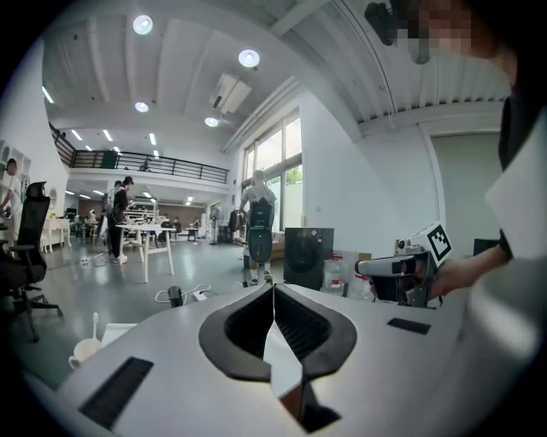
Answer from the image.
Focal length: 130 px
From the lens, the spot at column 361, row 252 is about 5.8 feet away.
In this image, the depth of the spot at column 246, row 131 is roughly 15.5 feet.
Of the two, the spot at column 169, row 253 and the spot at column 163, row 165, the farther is the spot at column 163, row 165.
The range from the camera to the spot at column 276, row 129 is 13.1 feet.
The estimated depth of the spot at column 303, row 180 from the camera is 8.9 feet.
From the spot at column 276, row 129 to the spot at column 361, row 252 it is 14.7 feet.
